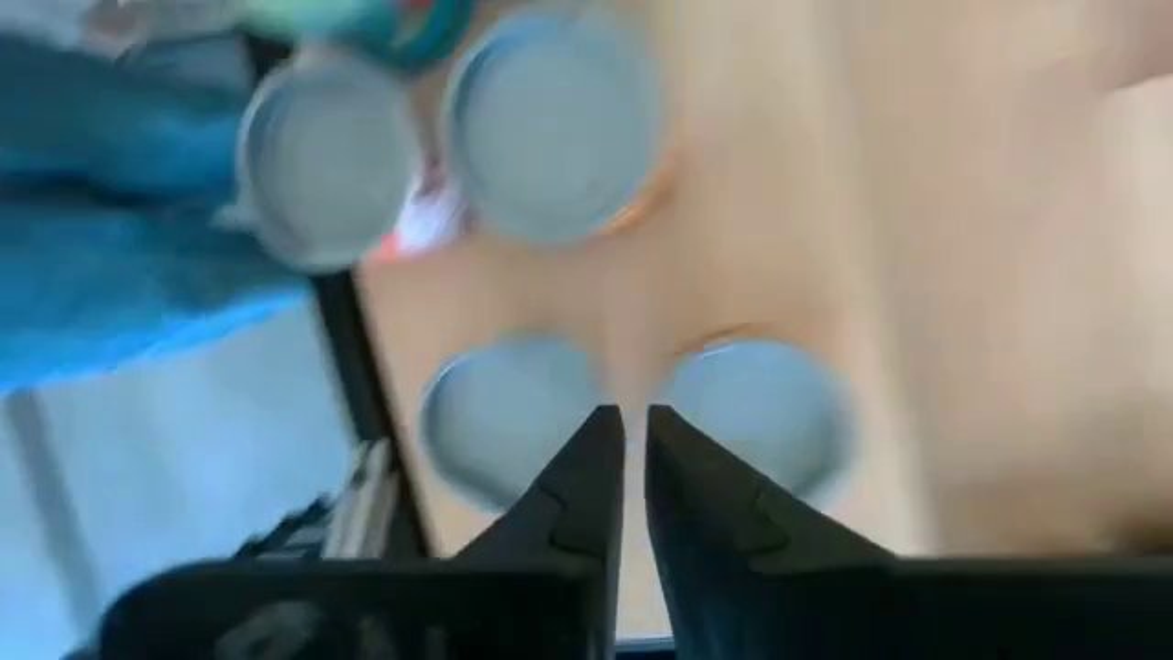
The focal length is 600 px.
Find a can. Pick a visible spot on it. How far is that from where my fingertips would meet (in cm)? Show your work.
Where the fingertips would meet: pixel (645, 431), depth ≈ 10.9 cm
Can: pixel (552, 121), depth ≈ 16.9 cm
Forward = object depth − fingertip depth = 16.9 − 10.9 = 6.0 cm
Right of the fingertips ≈ -2.0 cm
Down from the fingertips ≈ -7.8 cm
Straight-line distance = √(forward² + right² + down²) = √(6.0² + (-2.0)² + (-7.8)²) = 10.0 cm
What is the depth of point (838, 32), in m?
0.23
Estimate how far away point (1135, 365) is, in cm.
22.5
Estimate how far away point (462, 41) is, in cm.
22.9
